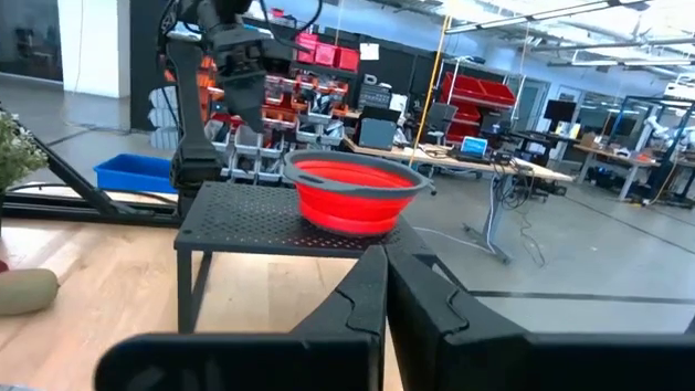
Of the spot at pixel [360, 131] and the spot at pixel [103, 113], is the latter farther from the camera?
[A] No
[B] Yes
B
Relative to the spot at pixel [182, 234], how far back does the spot at pixel [122, 136] sit?
[A] 2.34 m
[B] 3.96 m
B
Along the viewing direction, how far away is the spot at pixel [60, 115]?
[A] 7.67 m
[B] 4.45 m
[C] 22.83 m
[D] 13.23 m
B
How much is the distance from the spot at pixel [182, 234] to the spot at pixel [103, 113]?
[A] 3.76 m
[B] 5.26 m
[C] 7.37 m
B
